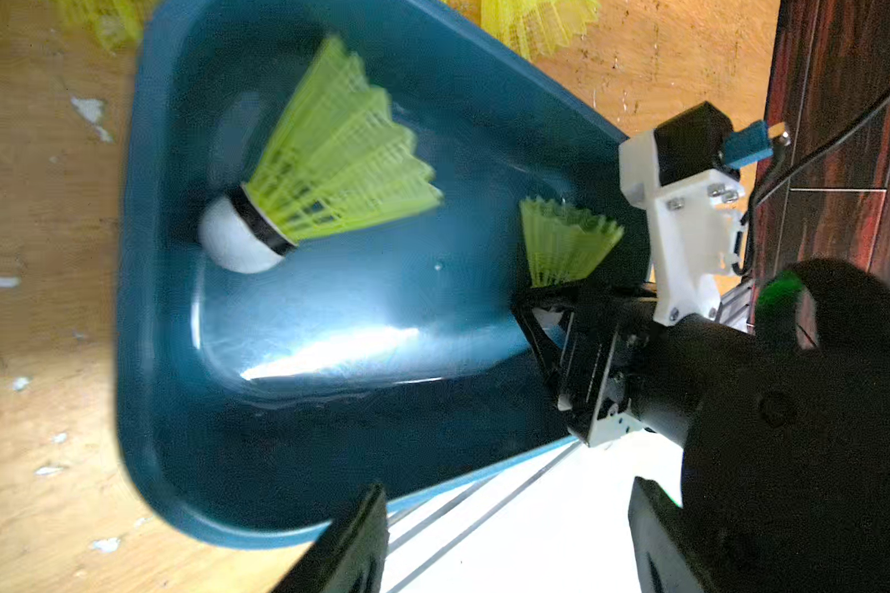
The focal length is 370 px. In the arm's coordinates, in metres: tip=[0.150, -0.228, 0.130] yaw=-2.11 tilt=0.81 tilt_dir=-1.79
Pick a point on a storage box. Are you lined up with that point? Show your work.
Storage box: at (136, 296)
Spot straight below the gripper: (323, 355)
Gap right in the image ≈ -0.058 m
Gap up in the image ≈ 0.049 m
Image right, in the arm's axes = (cos(yaw), sin(yaw)) = (cos(-2.11), sin(-2.11)) = (-0.513, -0.858)
Image up, in the arm's axes = (-sin(yaw), cos(yaw)) = (0.858, -0.513)
Move = gap right × image right + gap up × image up = -0.058 × (-0.513, -0.858) + 0.049 × (0.858, -0.513) = (0.072, 0.025) m
Goal = tip + move = (0.150, -0.228) + (0.072, 0.025) = (0.222, -0.203) m
Length of the move = √(0.072² + 0.025²) = 0.076 m
Lined up (within 0.02 m)? 0.076 ≥ 0.02, so no
